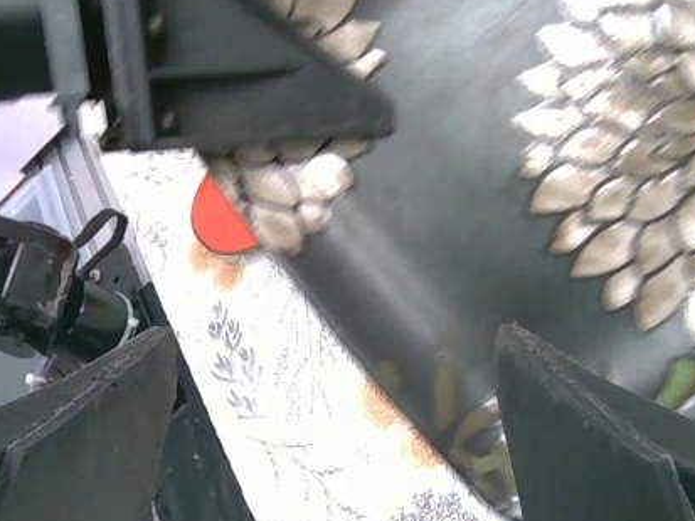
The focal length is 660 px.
Distance from the claw tips to the plate at <610, 150> is estimated at 4.5 inches.
